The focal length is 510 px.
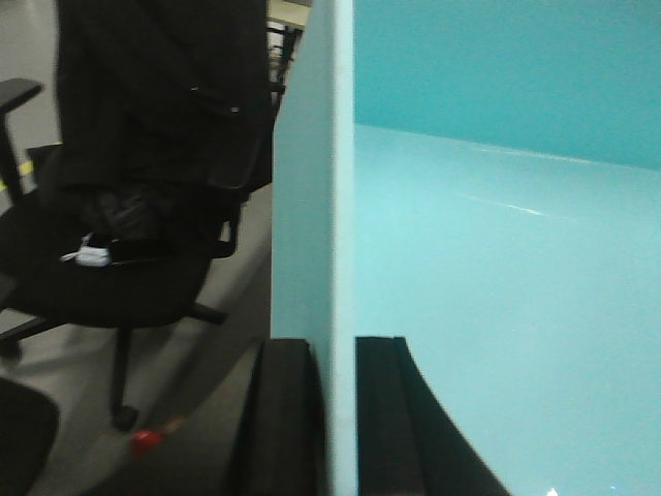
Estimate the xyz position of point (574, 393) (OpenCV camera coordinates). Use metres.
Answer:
(0.110, 0.070, 0.220)

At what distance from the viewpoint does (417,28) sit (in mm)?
204

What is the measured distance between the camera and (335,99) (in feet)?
0.369

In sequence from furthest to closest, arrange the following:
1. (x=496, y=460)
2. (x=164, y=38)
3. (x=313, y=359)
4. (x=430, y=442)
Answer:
(x=164, y=38) → (x=496, y=460) → (x=313, y=359) → (x=430, y=442)

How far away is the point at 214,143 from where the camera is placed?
98.0cm

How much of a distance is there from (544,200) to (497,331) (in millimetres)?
67

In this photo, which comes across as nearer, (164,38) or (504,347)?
(504,347)

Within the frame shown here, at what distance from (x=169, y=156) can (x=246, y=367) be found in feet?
3.167

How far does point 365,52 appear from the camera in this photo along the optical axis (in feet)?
0.700

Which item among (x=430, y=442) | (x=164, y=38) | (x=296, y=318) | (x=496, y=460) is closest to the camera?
(x=430, y=442)

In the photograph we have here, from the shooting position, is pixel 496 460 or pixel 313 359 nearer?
pixel 313 359

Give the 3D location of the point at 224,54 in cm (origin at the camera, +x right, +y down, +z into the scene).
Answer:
(-16.7, -31.3, 92.9)

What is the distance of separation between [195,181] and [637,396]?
911 mm

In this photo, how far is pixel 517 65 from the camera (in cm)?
22.8

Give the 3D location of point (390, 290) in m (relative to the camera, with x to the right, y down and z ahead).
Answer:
(0.032, 0.027, 0.220)

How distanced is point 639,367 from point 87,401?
1.546 meters

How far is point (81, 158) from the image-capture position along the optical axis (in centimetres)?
99.4

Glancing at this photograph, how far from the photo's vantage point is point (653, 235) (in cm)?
24.9

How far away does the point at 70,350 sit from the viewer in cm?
158.0

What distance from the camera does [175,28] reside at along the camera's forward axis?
0.907m

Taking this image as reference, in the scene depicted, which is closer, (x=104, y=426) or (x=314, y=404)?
(x=314, y=404)

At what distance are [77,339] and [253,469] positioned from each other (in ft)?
5.695

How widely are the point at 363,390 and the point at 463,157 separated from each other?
0.579ft
